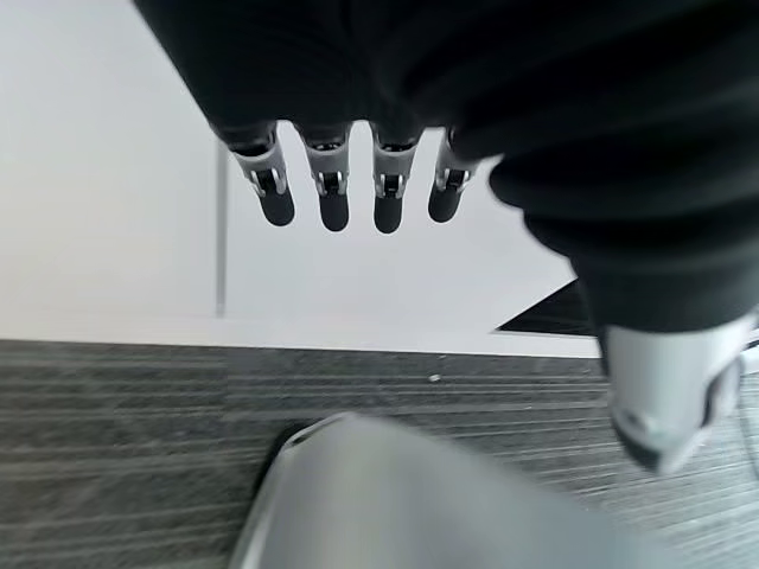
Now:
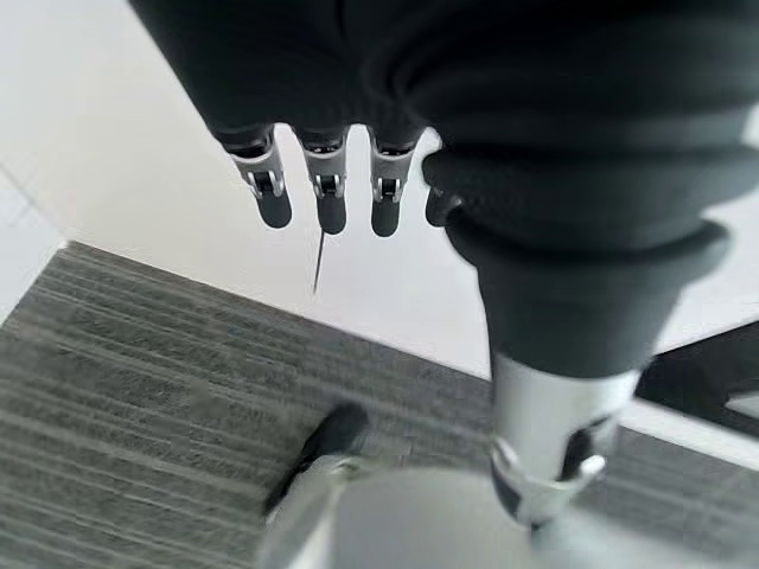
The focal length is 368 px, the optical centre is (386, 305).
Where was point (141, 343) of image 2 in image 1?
[1, 440]
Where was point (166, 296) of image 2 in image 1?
[15, 373]
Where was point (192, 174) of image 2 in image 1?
[20, 197]
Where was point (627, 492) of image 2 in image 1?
[559, 412]
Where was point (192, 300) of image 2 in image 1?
[56, 366]
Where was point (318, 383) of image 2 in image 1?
[251, 414]
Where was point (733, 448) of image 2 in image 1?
hidden
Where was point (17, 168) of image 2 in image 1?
out of view
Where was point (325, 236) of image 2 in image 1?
[224, 242]
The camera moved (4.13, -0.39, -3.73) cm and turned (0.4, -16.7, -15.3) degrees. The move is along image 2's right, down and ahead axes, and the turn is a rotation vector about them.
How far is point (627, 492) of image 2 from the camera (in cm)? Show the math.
In image 1: (559, 412)
Lens distortion: small
With the camera's turn undone = (559, 412) rotated by (-0.4, 16.7, 15.3) degrees = (669, 503)
Parallax in x = 669 - 627 = 42 px
Pixels from centre = 669 - 386 = 283 px
Depth = (focal length · move right - pixels from centre · move ahead) / parallax = (368 · 4.13 - 283 · (-3.73)) / 42 = (1519.84 - (-1055.59)) / 42 = 2575.43 / 42 = 61.3 cm
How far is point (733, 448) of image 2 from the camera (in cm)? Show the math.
In image 1: hidden, so can't triangulate
Depth by eye ≈ 60.8 cm
